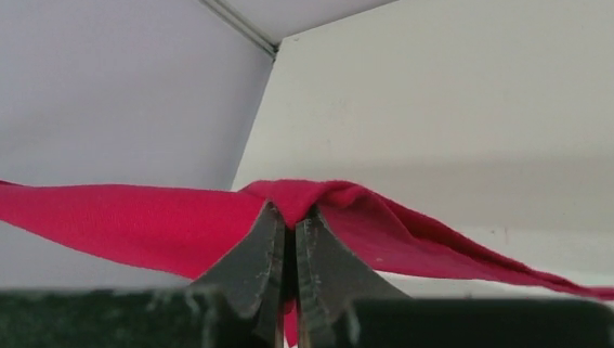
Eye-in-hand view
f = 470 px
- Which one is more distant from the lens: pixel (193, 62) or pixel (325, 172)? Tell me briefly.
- Pixel (193, 62), it's more distant.
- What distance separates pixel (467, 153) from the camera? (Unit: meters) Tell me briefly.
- Pixel (467, 153) sits about 0.678 m away.
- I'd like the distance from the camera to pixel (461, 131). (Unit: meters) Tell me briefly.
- That's 0.698 m.
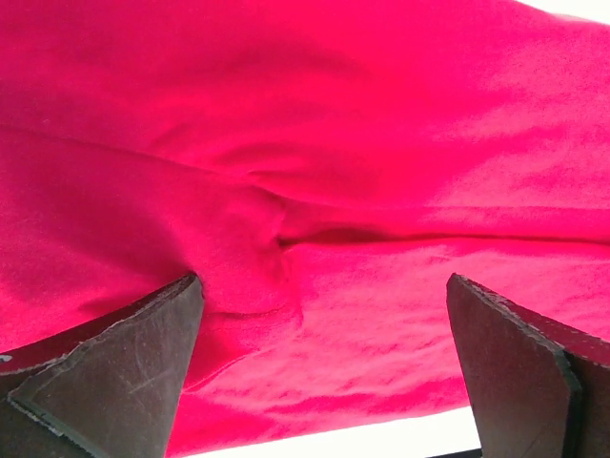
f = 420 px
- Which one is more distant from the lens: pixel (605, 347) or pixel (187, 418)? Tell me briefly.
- Pixel (187, 418), it's more distant.
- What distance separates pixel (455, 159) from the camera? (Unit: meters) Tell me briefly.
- Pixel (455, 159) sits about 0.162 m away.
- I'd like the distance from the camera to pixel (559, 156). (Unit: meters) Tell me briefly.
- That's 0.176 m.
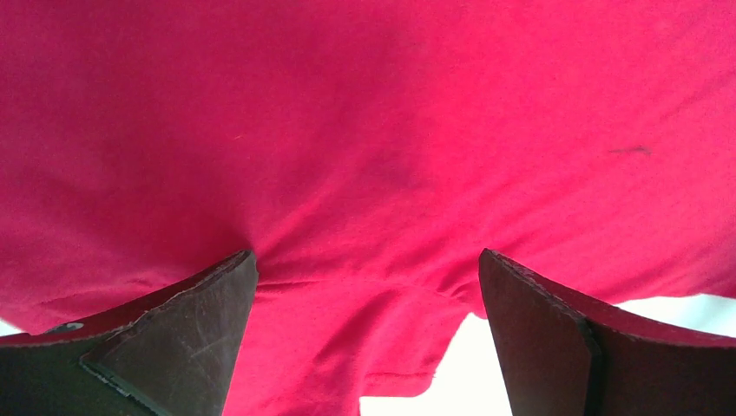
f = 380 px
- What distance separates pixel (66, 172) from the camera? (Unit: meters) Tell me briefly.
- Pixel (66, 172) sits about 0.113 m away.
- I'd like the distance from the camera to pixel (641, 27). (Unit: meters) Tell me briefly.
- That's 0.158 m.
